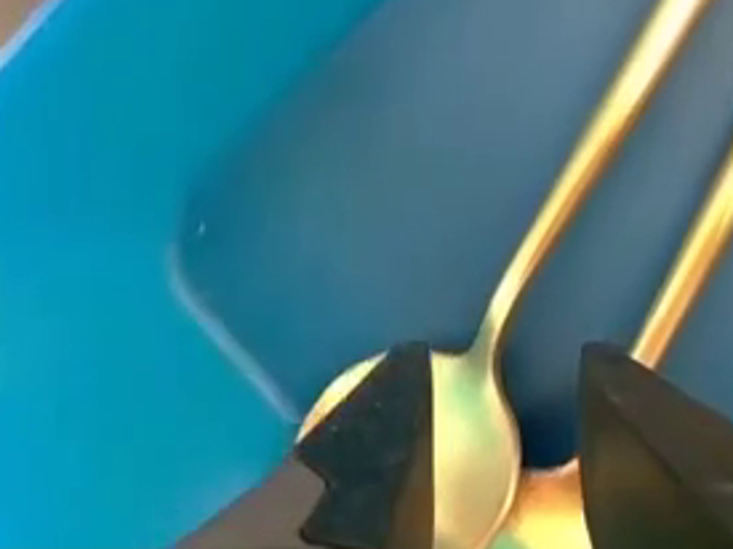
the surface at (214, 41) distance from viewpoint = 0.117m
the blue tray at (33, 270) distance from lens = 0.131m
the surface at (665, 105) observed depth = 0.135m
extra depth of the surface at (115, 454) over the surface at (377, 403) = 0.046m
